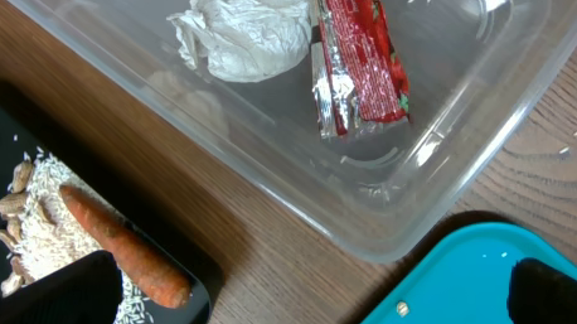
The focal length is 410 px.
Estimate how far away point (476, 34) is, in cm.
27.7
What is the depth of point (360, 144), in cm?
28.9
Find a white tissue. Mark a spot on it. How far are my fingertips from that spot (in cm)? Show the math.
Where the fingertips would meet: at (311, 274), depth ≈ 9.5 cm
White tissue: at (246, 29), depth ≈ 24.9 cm
Forward = object depth - fingertip depth = 24.9 - 9.5 = 15.4 cm
Right of the fingertips ≈ -4.1 cm
Down from the fingertips ≈ -9.5 cm
Straight-line distance = sqrt(forward^2 + right^2 + down^2) = sqrt(15.4^2 + (-4.1)^2 + (-9.5)^2) = 18.6 cm
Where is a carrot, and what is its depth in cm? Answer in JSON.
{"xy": [161, 281], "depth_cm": 28.8}
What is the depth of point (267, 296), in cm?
31.0
